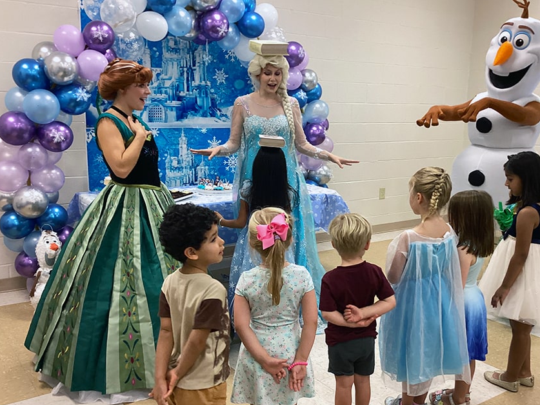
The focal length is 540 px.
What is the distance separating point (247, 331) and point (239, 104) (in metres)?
1.62

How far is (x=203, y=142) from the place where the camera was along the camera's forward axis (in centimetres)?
427

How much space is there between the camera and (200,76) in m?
4.17

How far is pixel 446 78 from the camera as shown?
20.1 ft

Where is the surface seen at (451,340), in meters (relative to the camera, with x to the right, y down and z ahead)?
(0.73, 0.56, 2.16)

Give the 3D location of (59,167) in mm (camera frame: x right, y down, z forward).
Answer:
(-1452, -243, 3773)

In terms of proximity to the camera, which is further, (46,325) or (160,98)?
(160,98)

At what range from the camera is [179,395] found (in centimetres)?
153

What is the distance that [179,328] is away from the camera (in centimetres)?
154

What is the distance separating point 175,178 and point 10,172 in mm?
1219

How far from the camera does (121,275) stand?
8.11 feet

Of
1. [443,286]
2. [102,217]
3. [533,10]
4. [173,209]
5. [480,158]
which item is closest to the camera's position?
[173,209]

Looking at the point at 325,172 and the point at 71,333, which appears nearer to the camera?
the point at 71,333

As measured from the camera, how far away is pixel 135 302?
247cm

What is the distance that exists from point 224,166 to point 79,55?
1.46 metres

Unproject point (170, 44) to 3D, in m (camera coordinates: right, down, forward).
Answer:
(-0.73, -1.16, 3.99)

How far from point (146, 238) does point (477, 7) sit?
5.29 metres

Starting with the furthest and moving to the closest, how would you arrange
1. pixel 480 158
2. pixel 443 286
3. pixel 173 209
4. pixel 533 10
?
pixel 533 10 → pixel 480 158 → pixel 443 286 → pixel 173 209

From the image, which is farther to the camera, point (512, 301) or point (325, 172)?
point (325, 172)

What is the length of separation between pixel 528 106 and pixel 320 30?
199 centimetres

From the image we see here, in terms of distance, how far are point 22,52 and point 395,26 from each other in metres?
3.58

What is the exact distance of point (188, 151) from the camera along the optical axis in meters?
4.19

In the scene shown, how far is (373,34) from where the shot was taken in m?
5.34
